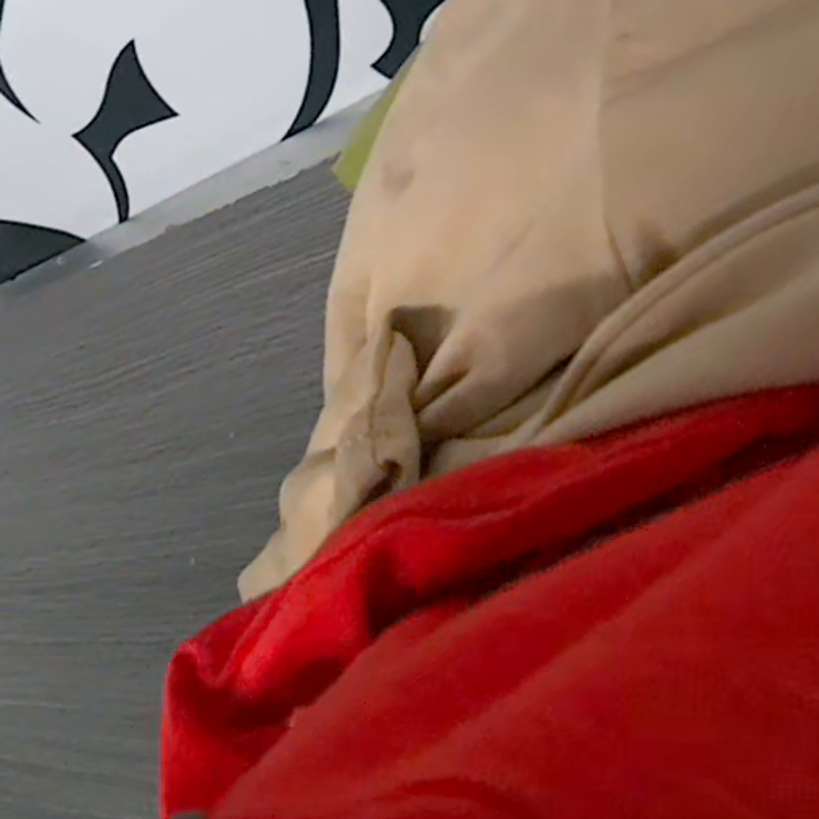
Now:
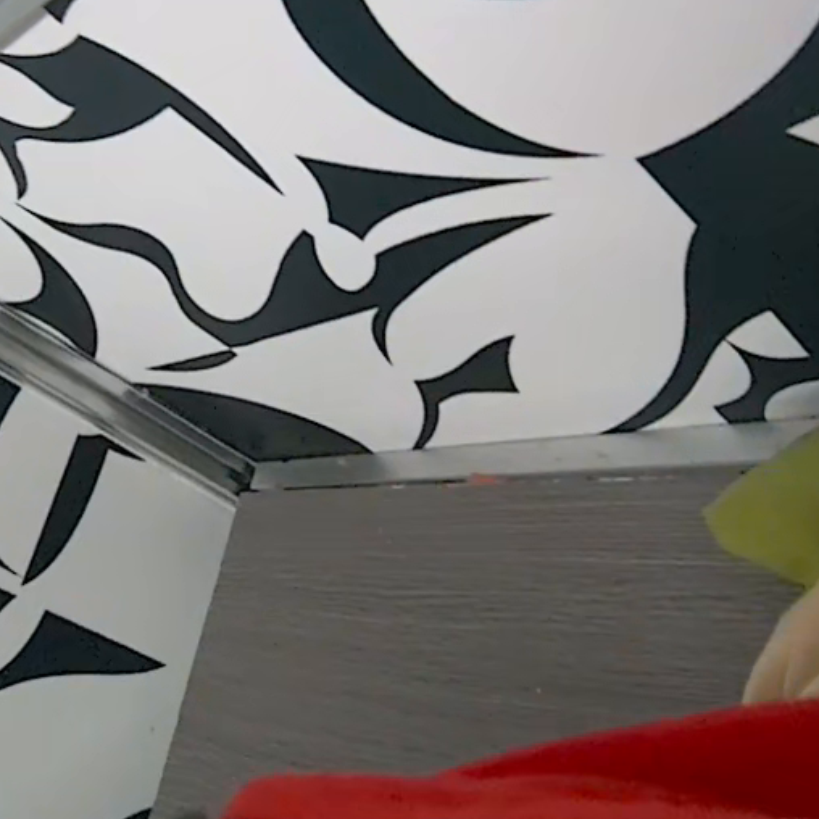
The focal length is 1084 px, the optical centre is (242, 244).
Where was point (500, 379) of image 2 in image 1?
[151, 103]
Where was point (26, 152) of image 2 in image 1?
out of view
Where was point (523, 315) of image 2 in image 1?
[128, 7]
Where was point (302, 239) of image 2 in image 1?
out of view
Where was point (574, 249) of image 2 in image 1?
out of view
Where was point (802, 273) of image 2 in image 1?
out of view
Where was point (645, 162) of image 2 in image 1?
out of view
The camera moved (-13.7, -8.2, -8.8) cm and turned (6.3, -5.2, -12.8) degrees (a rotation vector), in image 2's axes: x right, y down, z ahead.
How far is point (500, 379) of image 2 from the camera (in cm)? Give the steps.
In image 1: (151, 103)
Lens distortion: small, but non-square pixels can throw off triangulation
Estimated depth ≈ 62.9 cm
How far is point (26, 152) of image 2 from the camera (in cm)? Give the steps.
In image 1: out of view, so can't triangulate
Estimated depth ≈ 59.3 cm
